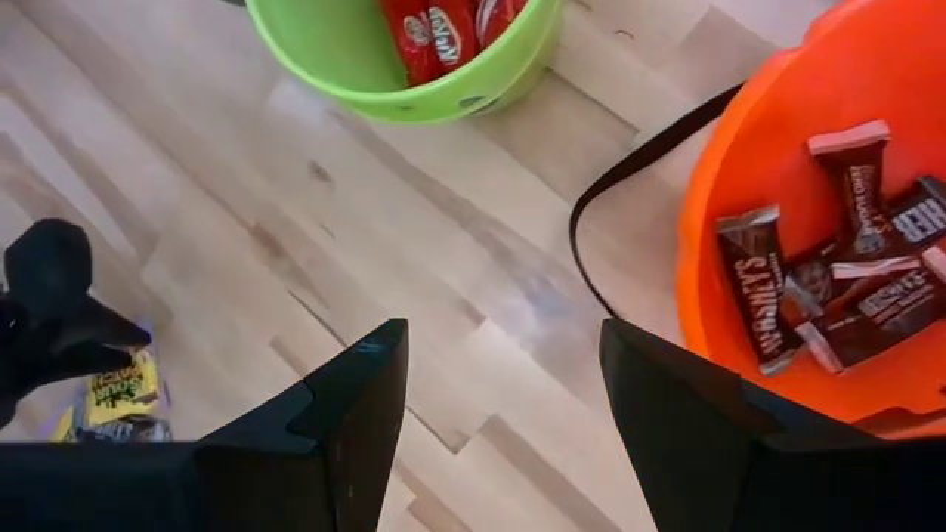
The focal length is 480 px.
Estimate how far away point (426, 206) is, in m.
0.318
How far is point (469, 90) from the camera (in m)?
0.198
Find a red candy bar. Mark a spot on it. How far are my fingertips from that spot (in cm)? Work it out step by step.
Where the fingertips would meet: pixel (517, 346), depth: about 10.9 cm
Red candy bar: pixel (419, 46), depth: about 28.4 cm
Ahead = object depth - fingertip depth = 28.4 - 10.9 = 17.5 cm
Right of the fingertips: about -4.1 cm
Down from the fingertips: about -14.7 cm
Total distance = sqrt(ahead^2 + right^2 + down^2) = sqrt(17.5^2 + (-4.1)^2 + (-14.7)^2) = 23.2 cm
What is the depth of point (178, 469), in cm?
3.4
